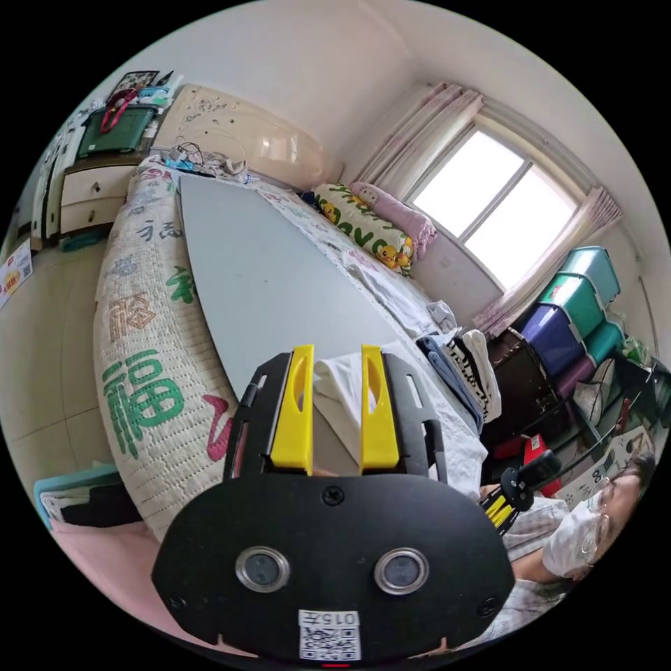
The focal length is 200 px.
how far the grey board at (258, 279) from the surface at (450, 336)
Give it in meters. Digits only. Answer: 0.75
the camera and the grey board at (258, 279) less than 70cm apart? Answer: Yes
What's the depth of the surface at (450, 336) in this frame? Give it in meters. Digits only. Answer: 0.75
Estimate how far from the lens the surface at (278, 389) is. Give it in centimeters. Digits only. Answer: 9
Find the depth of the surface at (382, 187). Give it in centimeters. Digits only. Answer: 188
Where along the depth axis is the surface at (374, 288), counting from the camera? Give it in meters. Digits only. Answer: 0.84
